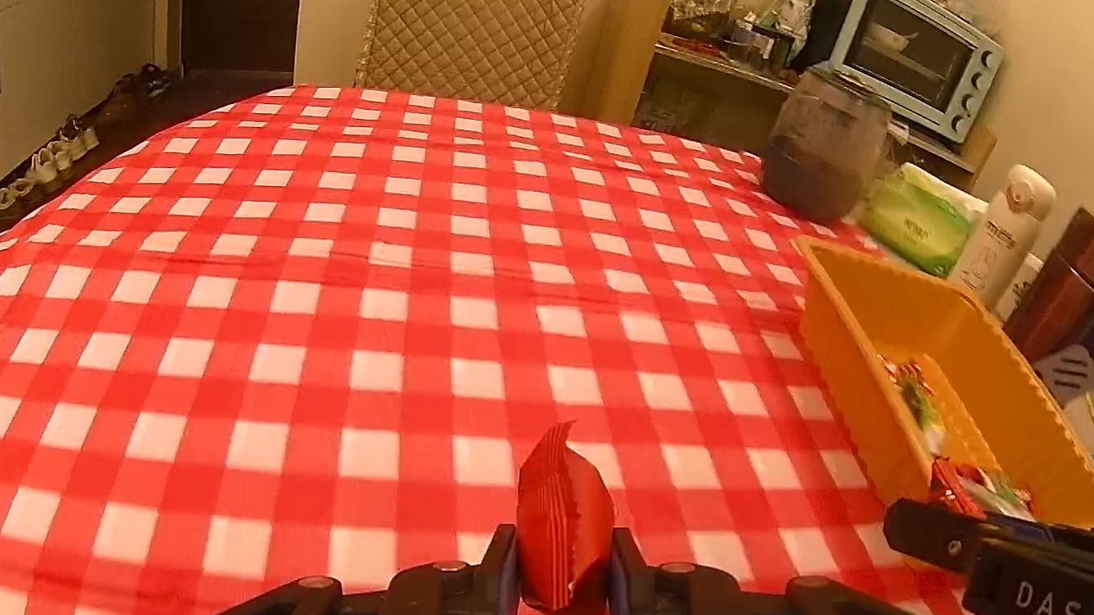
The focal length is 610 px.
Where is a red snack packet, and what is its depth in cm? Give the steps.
Location: (566, 507)
Edges: (518, 534), (610, 538)
Size in the image = √((610 − 518)² + (538 − 534)²) = 92 px
True size ≈ 2.0 cm
Depth = focal length × true size ÷ size in the image = 610 × 2.0 ÷ 92 = 13.3 cm
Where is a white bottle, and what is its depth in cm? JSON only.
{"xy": [1008, 229], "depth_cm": 49.5}
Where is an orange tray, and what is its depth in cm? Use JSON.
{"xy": [1031, 439], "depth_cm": 37.1}
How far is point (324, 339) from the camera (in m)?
0.321
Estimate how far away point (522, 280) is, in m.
0.403
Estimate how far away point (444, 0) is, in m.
1.005
